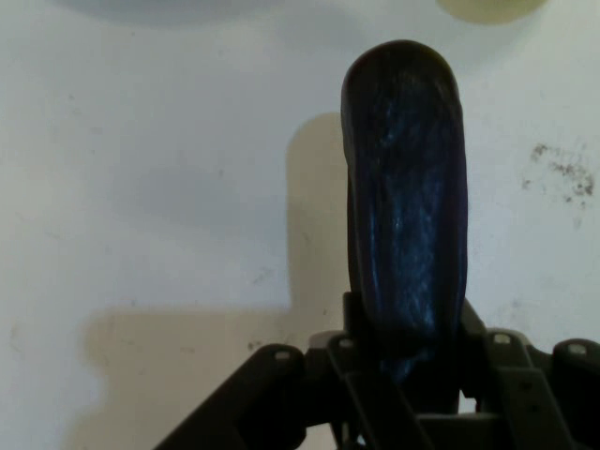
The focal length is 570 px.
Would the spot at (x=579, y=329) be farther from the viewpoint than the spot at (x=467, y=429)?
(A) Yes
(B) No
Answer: A
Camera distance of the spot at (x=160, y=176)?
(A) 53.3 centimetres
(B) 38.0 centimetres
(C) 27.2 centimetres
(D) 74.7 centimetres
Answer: C
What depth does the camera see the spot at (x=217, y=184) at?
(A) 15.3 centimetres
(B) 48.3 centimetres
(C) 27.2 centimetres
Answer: C
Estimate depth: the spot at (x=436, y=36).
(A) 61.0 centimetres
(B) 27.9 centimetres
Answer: B
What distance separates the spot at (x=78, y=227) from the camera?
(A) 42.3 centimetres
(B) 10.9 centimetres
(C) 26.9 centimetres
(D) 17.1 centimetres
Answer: C
